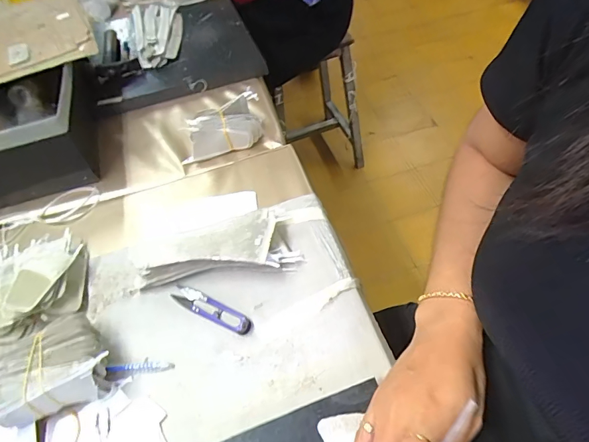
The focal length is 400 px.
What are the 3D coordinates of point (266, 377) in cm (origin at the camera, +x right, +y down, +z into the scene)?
(-2.6, 15.0, 38.2)

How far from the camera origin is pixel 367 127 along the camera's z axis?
1641 millimetres

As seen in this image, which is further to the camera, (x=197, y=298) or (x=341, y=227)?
(x=341, y=227)

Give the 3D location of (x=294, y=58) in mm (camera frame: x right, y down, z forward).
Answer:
(-1, -432, 1054)

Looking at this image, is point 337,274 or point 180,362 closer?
point 180,362

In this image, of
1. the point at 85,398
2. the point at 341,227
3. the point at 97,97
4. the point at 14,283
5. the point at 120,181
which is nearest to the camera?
the point at 85,398

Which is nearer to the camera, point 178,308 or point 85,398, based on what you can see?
point 85,398

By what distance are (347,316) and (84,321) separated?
26.1 cm

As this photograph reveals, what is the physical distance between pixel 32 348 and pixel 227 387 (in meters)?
0.18

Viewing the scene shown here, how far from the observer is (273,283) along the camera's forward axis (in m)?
0.44

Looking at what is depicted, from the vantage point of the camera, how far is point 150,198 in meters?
0.55

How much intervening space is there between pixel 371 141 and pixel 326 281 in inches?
47.58

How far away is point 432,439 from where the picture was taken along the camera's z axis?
244 millimetres

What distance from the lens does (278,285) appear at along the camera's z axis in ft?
1.45

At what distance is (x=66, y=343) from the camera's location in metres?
0.37

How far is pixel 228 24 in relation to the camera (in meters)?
0.80

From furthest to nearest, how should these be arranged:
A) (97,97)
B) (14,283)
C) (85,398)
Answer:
(97,97) > (14,283) > (85,398)

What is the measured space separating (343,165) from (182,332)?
1212 millimetres

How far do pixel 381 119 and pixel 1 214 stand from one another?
145.6 centimetres

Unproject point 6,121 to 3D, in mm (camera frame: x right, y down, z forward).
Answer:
(-434, -149, 598)

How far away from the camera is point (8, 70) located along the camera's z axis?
1.805ft

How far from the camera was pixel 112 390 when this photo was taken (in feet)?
1.27

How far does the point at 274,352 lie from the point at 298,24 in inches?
33.28
